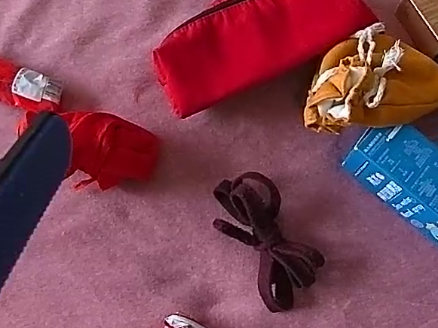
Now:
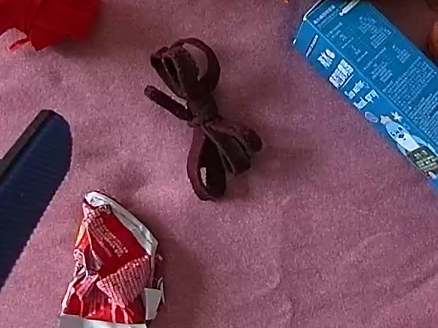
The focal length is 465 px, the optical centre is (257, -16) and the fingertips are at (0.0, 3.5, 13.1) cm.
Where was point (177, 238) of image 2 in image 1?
out of view
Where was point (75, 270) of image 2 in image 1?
out of view
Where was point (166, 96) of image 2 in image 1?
[233, 226]
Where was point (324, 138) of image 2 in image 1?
[377, 246]
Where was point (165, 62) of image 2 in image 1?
[233, 200]
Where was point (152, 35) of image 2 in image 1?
[213, 169]
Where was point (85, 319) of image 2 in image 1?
out of view
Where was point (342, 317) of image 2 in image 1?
out of view
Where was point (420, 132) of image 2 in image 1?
out of view
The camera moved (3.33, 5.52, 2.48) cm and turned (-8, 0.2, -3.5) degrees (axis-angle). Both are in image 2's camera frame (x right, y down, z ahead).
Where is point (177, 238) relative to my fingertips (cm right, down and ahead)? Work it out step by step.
Match in image 1: out of view, so can't triangulate
Depth by eye ≈ 26.5 cm
Right of the camera ≈ -5.2 cm
Down from the camera ≈ 16.5 cm
From the fingertips = (right, down, depth) - fingertips = (-5.2, 16.5, 26.5) - (0.0, 3.5, 13.1) = (-5.2, 13.0, 13.4) cm
Would the fingertips close on that exact spot? no
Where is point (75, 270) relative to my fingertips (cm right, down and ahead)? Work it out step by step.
Match in image 1: out of view, so can't triangulate
Depth by eye ≈ 23.3 cm
Right of the camera ≈ -11.4 cm
Down from the camera ≈ 17.9 cm
From the fingertips = (right, down, depth) - fingertips = (-11.4, 17.9, 23.3) - (0.0, 3.5, 13.1) = (-11.4, 14.4, 10.2) cm
Would the fingertips close on that exact spot? no
